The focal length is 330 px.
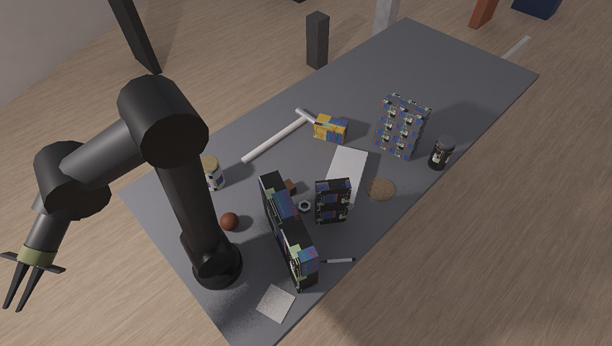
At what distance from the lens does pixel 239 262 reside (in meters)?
0.95

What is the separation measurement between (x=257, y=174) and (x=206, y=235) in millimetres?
448

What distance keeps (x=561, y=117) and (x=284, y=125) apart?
2.08m

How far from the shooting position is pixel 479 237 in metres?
1.74

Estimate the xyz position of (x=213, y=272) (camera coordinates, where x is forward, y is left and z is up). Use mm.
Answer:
(851, 237, -254)

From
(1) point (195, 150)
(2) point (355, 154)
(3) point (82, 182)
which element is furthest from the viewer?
(2) point (355, 154)

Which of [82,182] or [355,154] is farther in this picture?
[355,154]

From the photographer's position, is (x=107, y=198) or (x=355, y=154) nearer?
(x=107, y=198)

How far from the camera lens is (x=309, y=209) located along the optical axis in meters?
1.07

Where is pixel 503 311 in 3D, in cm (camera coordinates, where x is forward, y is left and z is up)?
(151.4, -89.8, -63.2)

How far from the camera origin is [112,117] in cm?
233.3

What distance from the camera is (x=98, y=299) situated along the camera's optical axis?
156.8 centimetres

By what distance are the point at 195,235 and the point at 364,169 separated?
0.65 m

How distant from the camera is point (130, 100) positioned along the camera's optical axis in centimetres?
50.5

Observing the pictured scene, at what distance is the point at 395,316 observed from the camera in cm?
150.6

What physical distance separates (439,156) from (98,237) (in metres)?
1.73

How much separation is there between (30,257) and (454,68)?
1.65m

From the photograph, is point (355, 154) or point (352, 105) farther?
point (352, 105)

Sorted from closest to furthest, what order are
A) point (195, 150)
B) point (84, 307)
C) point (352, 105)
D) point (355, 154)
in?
point (195, 150) < point (355, 154) < point (352, 105) < point (84, 307)

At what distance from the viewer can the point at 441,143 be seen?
3.560 feet

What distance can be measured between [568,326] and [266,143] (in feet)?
5.07

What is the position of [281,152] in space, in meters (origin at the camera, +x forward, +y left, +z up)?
(1.241, 0.093, 0.077)

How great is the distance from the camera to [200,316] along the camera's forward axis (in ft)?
4.97
